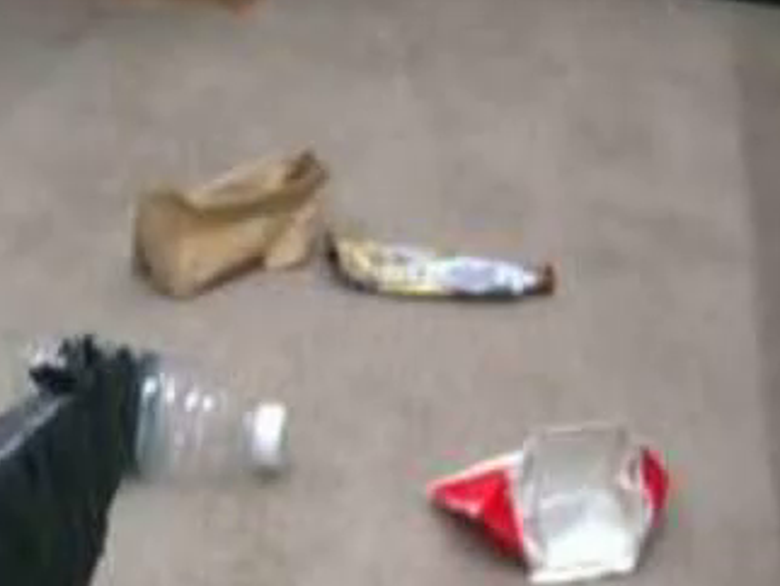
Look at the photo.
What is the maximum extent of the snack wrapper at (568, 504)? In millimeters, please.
142

